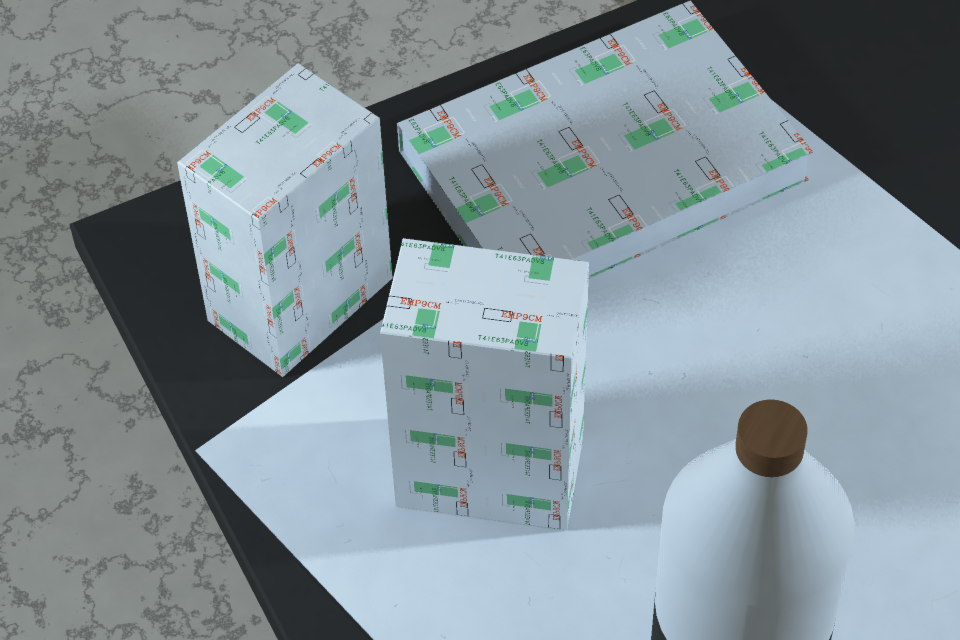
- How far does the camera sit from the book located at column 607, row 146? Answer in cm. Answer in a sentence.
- The scene depth at the book located at column 607, row 146 is 146 cm.
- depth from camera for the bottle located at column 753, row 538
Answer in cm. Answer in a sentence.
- The picture puts the bottle located at column 753, row 538 at a depth of 103 cm.
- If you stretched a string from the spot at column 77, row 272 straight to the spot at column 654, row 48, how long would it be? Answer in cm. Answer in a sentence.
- A string stretched from the spot at column 77, row 272 to the spot at column 654, row 48 would measure 126 cm.
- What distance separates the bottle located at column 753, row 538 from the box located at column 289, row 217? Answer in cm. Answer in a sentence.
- The direct distance between the bottle located at column 753, row 538 and the box located at column 289, row 217 works out to 39 cm.
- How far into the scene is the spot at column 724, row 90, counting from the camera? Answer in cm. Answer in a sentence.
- The distance between the lens and the spot at column 724, row 90 is 149 cm.
